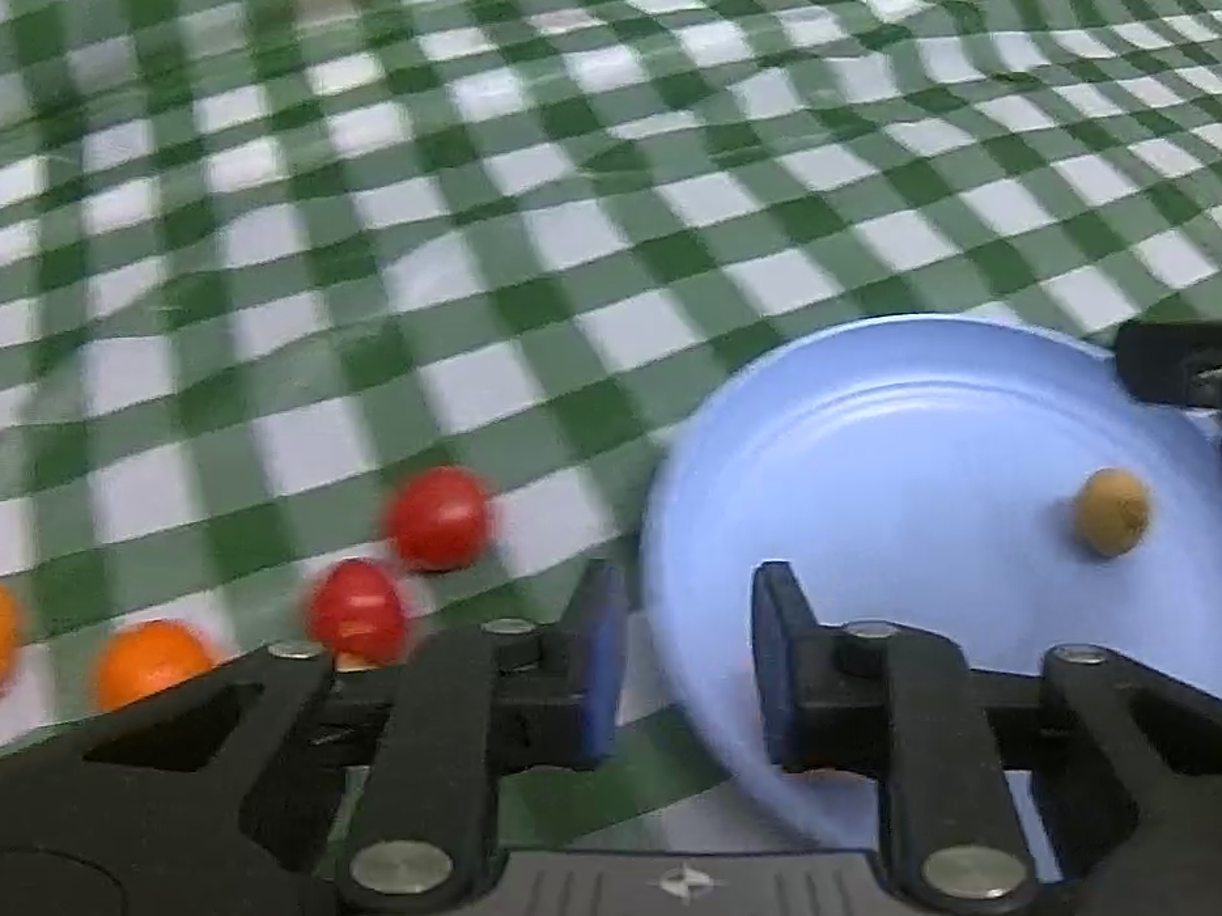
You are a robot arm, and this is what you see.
(1) Teleop here, how wide is the red tomato @ [440, 524] so I can set the jaws?
Solution: 3.2cm.
(2) Calculate the distance from the plate @ [912, 458] to the small yellow fruit @ [1115, 500].
[A] 6.9cm
[B] 9.9cm
Solution: A
